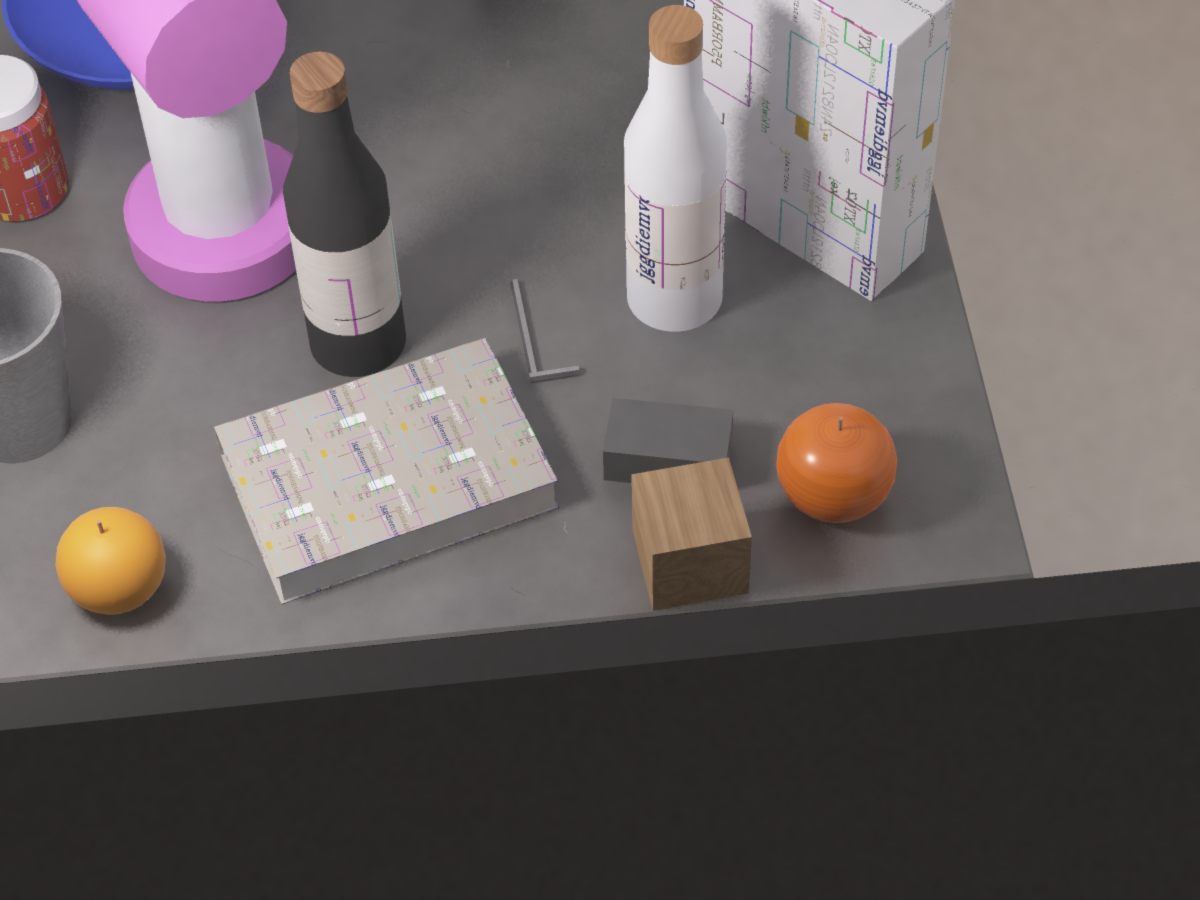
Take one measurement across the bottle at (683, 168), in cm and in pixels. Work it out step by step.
Actual span ≈ 5.9 cm
Opposite edges: (624, 168), (725, 168)
Span in pixels = 725 - 624 = 101 px
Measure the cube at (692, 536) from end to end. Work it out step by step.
Actual span ≈ 7.8 cm
Opposite edges: (679, 466), (704, 600)
Span in pixels = √((704 - 679)² + (600 - 466)²) = 136 px
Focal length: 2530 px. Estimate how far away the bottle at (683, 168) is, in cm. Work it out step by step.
Depth = focal length · actual span / span in pixels = 2530 · 5.9 / 101 = 147.8 cm
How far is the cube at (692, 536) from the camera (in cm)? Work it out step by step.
Depth = focal length · actual span / span in pixels = 2530 · 7.8 / 136 = 145.1 cm
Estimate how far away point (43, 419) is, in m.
1.491
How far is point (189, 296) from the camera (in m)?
1.584
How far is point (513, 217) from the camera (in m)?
1.628
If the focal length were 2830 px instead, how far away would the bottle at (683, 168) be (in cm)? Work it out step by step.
Depth = focal length · actual span / span in pixels = 2830 · 5.9 / 101 = 165.3 cm
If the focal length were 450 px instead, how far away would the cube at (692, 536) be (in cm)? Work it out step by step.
Depth = focal length · actual span / span in pixels = 450 · 7.8 / 136 = 25.8 cm
